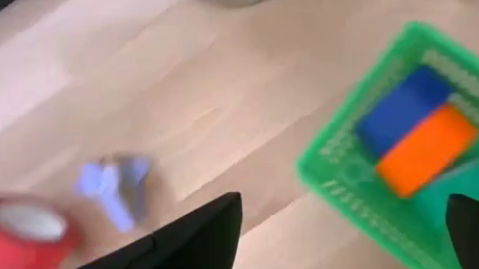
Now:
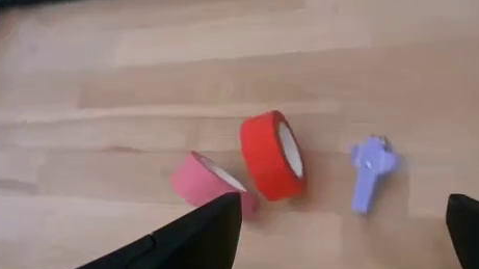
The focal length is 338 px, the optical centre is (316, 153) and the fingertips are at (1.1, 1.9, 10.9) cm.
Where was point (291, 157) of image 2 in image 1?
[33, 228]
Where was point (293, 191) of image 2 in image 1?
[62, 252]
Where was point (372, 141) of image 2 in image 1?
[88, 169]
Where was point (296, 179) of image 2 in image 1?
[51, 243]
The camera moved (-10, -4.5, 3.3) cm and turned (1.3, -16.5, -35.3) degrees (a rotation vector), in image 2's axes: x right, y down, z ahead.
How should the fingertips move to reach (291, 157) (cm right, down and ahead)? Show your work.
In image 1: (33, 228)
Lens distortion: small
Without the rotation = (33, 228) rotated by (-1.3, 16.5, 35.3) degrees = (170, 101)
Shift in x = 170 - 291 = -121 px
Pixels from centre = 170 - 316 = -146 px
Depth = (focal length · move right - pixels from centre · move ahead) / shift = (338 · (-10) - (-146) · 3.3) / (-121) = (-3380 - (-481.8)) / (-121) = -2898.2 / (-121) = 24.0 cm
Right of the camera = (x - centre x) · depth / focal length = (291 - 316) · 24.0 / 338 = -1.8 cm
Down from the camera = (y - centre y) · depth / focal length = (157 - 153) · 24.0 / 338 = 0.3 cm
From the fingertips = (right, down, depth) - fingertips = (-1.8, 0.3, 24.0) - (1.1, 1.9, 10.9) = (-2.9, -1.6, 13.1) cm
Would closing now pinch that exact spot? no
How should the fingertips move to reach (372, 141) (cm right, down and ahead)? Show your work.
In image 1: (88, 169)
Lens distortion: small
Without the rotation = (88, 169) rotated by (-1.3, 16.5, 35.3) degrees = (230, 83)
Shift in x = 230 - 372 = -142 px
Pixels from centre = 230 - 316 = -86 px
Depth = (focal length · move right - pixels from centre · move ahead) / shift = (338 · (-10) - (-86) · 3.3) / (-142) = (-3380 - (-283.8)) / (-142) = -3096.2 / (-142) = 21.8 cm
Right of the camera = (x - centre x) · depth / focal length = (372 - 316) · 21.8 / 338 = 3.6 cm
Down from the camera = (y - centre y) · depth / focal length = (141 - 153) · 21.8 / 338 = -0.8 cm
From the fingertips = (right, down, depth) - fingertips = (3.6, -0.8, 21.8) - (1.1, 1.9, 10.9) = (2.5, -2.7, 10.9) cm
Would closing now pinch that exact spot? no
